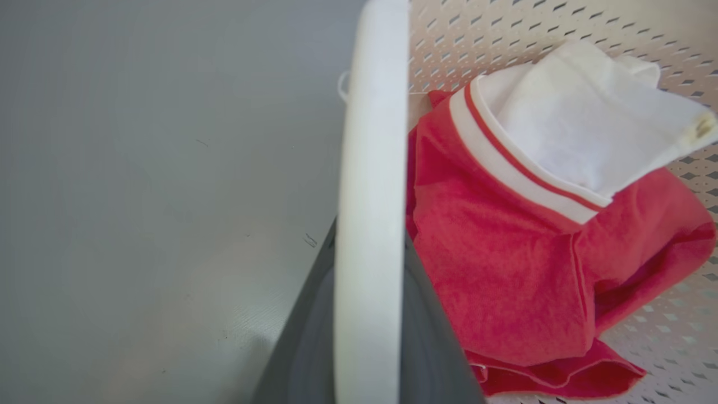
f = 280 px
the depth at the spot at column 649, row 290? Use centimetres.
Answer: Maybe 13.0 cm.
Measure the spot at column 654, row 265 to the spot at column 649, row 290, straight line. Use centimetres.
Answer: About 1.4 cm apart.
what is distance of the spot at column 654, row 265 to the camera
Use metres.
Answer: 0.134 m.
